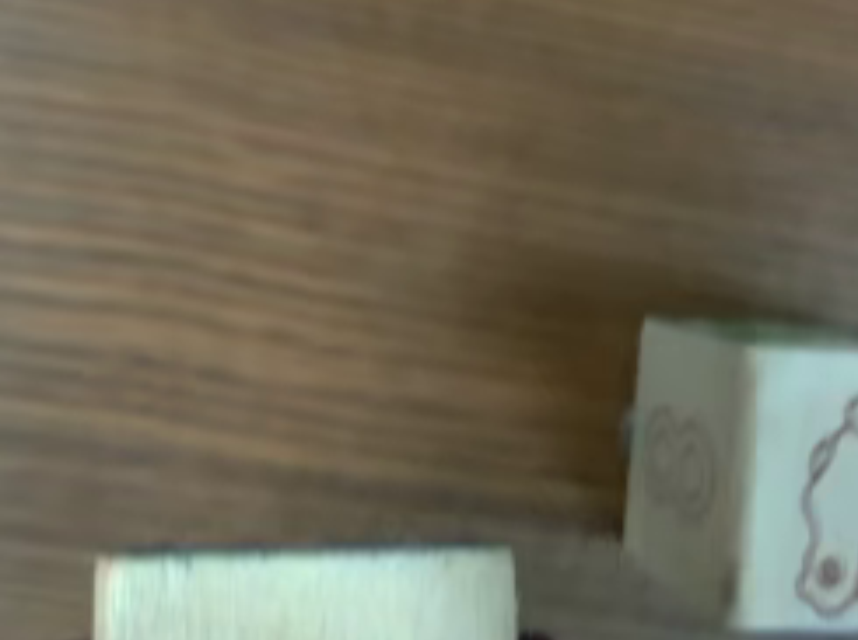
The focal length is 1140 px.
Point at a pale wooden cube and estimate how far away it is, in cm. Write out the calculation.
Pixel: (817, 442)
Edges: (801, 630), (827, 337)
Apparent size = sqrt((827 - 801)^2 + (630 - 337)^2) = 294 px
True size: about 3.1 cm
Depth = focal length * true size / apparent size = 1140 * 3.1 / 294 = 12.0 cm
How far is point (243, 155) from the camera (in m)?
0.14
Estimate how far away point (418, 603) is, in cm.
8.1
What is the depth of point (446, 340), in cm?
14.3
